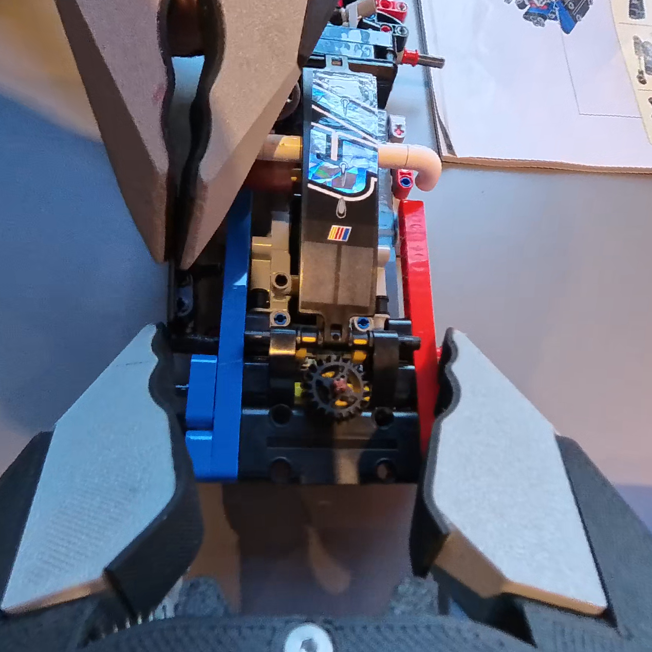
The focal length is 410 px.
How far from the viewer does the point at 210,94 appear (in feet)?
0.370

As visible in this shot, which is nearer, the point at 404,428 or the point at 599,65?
the point at 404,428

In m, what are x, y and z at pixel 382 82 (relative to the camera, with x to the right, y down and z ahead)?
(0.023, -0.100, 0.185)

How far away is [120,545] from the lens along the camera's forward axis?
0.061m

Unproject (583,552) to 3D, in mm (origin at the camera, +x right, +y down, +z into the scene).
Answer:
(40, 36, 64)

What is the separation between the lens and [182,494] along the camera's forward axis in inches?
2.75

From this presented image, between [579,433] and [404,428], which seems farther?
[579,433]

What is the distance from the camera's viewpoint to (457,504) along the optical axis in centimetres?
7.1

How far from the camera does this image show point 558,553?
6.4 cm

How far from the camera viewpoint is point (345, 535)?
158 millimetres

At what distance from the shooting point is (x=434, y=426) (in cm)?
9.1

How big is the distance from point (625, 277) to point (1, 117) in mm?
316

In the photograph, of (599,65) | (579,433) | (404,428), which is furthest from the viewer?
(599,65)

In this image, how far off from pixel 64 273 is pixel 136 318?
0.038m

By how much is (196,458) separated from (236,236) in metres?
0.074

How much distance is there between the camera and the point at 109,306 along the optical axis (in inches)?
6.92

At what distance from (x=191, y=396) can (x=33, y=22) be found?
0.753 ft

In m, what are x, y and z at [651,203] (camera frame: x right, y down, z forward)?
(0.177, -0.065, 0.243)

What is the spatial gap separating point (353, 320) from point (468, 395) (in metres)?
0.046

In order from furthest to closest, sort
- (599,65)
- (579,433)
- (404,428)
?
(599,65)
(579,433)
(404,428)

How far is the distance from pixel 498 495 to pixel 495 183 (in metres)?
0.198

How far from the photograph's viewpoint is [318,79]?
148mm
